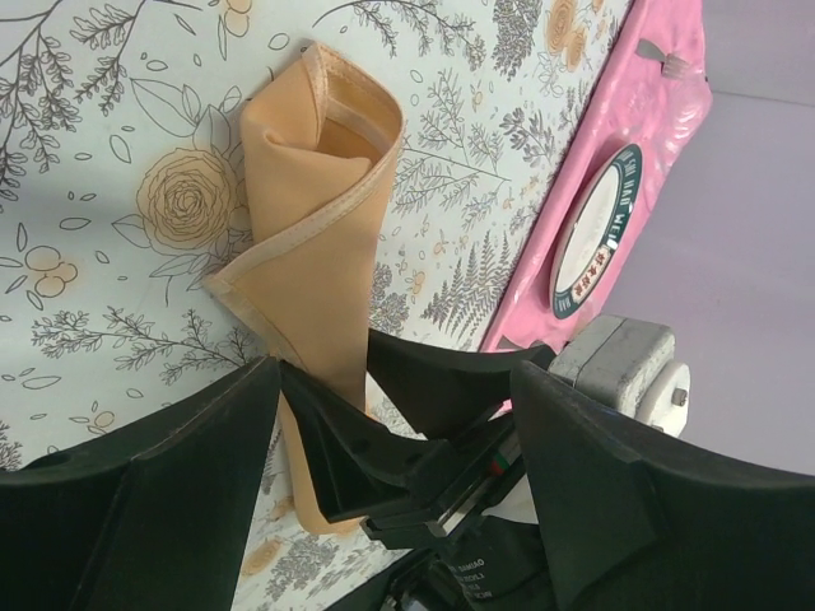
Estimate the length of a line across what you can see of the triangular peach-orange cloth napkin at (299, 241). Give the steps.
Physical size ≈ 13.3 cm
Edges: (284, 357), (325, 47)
Apparent size = √((325 − 284)² + (357 − 47)²) = 313 px
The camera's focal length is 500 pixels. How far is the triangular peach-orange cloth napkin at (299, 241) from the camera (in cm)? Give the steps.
Depth = focal length × physical size ÷ apparent size = 500 × 13.3 ÷ 313 = 21.2 cm
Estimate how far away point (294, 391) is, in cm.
23.3
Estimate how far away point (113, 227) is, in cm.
16.7
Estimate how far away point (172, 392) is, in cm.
21.6
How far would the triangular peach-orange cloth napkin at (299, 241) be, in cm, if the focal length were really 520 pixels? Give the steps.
Depth = focal length × physical size ÷ apparent size = 520 × 13.3 ÷ 313 = 22.1 cm
